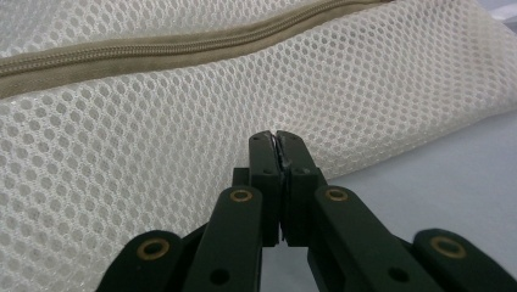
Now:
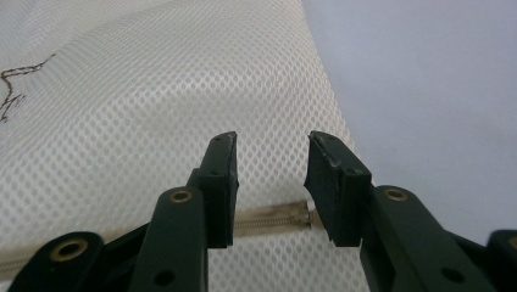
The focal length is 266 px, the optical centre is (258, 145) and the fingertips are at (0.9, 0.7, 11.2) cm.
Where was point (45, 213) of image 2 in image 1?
[53, 42]
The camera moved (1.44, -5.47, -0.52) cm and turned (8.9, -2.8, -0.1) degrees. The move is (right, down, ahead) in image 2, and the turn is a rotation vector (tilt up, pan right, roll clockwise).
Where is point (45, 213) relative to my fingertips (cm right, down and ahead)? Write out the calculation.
In image 1: (53, 42)
Lens distortion: small
With the camera's turn undone = (53, 42) rotated by (-8.9, 2.8, 0.1) degrees = (82, 89)
Shift in y = 89 − 213 = -124 px
Pixels from centre = 89 − 145 = -56 px
Depth = (focal length × move down − pixels from centre × move ahead) / shift = (266 × (-5.47) − (-56) × (-0.52)) / (-124) = (-1455.02 − 29.12) / (-124) = -1484.14 / (-124) = 12.0 cm
Right of the camera = (x − centre x) × depth / focal length = (45 − 258) × 12.0 / 266 = -9.6 cm
Down from the camera = (y − centre y) × depth / focal length = (213 − 145) × 12.0 / 266 = 3.1 cm
Offset = (right, down, depth) − fingertips = (-9.6, 3.1, 12.0) − (0.9, 0.7, 11.2) = (-10.5, 2.4, 0.8) cm
Would closing now pinch that exact spot? no
